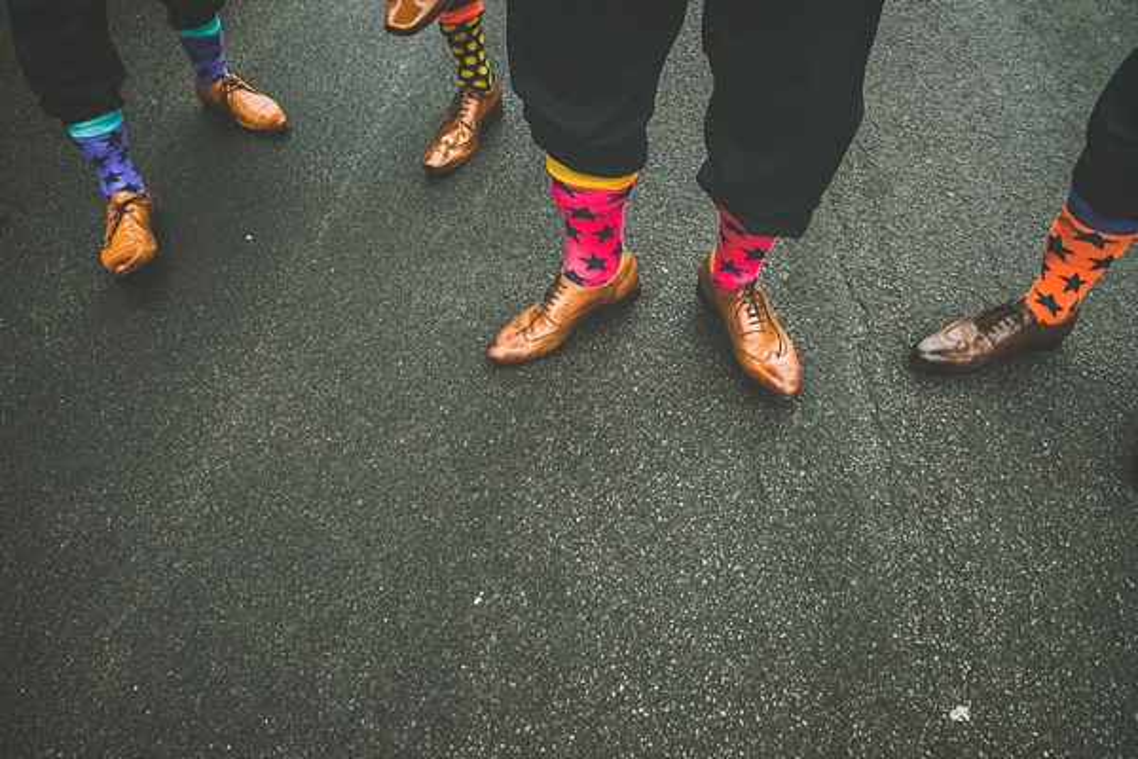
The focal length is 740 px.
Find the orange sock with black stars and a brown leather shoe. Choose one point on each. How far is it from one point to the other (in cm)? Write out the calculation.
Orange sock with black stars: at (1074, 260), depth ≈ 110.2 cm
Brown leather shoe: at (989, 338), depth ≈ 121.2 cm
Difference in the image plane ≈ 12.7 cm
Depth difference = 121.2 - 110.2 = 11.0 cm
Straight-line distance = √(difference in the image plane² + depth difference²) = √(12.7² + 11.0²) = 16.8 cm
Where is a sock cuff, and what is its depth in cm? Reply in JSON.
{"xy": [588, 179], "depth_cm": 104.7}
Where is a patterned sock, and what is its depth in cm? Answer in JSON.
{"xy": [590, 222], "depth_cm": 112.8}
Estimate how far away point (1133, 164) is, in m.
0.940
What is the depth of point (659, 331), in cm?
132.1
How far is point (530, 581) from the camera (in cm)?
109.1
